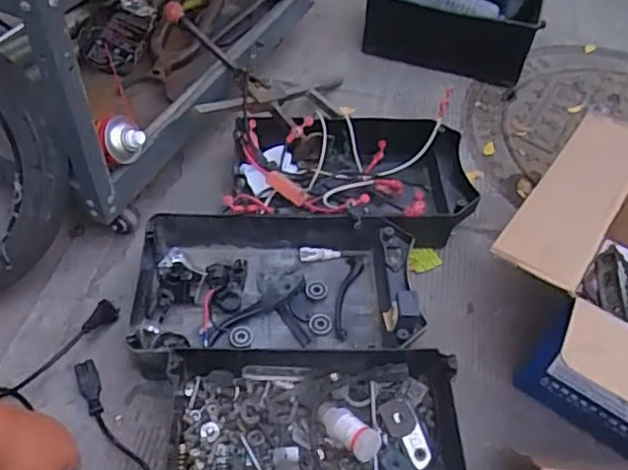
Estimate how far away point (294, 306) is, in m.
0.754
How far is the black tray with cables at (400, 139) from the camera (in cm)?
95.1
